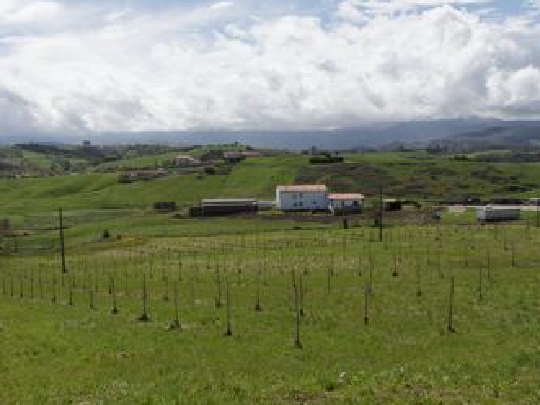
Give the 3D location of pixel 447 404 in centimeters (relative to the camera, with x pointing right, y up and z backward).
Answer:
(394, -450, -1417)

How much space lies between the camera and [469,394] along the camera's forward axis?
14897 mm

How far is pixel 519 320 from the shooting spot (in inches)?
1236

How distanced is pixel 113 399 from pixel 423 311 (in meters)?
22.7

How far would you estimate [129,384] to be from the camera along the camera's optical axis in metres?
17.4

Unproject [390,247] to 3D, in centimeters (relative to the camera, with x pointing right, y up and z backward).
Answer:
(1278, -486, -6816)

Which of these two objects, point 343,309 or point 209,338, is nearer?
point 209,338

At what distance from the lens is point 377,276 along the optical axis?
48.7 metres

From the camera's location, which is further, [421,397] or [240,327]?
[240,327]

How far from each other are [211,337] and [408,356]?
28.7 ft

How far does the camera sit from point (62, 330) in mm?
29514

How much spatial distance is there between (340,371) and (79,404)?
777 centimetres

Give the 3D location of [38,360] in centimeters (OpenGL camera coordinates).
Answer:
(-866, -590, -2300)

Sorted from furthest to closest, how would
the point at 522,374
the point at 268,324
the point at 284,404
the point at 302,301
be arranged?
the point at 302,301 → the point at 268,324 → the point at 522,374 → the point at 284,404

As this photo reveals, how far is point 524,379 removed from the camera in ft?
54.2

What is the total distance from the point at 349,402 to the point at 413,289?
2861 cm

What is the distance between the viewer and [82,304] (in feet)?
134

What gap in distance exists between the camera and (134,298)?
143ft

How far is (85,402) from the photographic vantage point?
15.2 m

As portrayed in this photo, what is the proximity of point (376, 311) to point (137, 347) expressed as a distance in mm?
14530

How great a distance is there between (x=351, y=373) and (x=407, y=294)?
75.1ft

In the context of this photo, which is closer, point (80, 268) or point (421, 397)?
point (421, 397)

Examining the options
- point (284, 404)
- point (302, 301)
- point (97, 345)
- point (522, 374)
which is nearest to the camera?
point (284, 404)
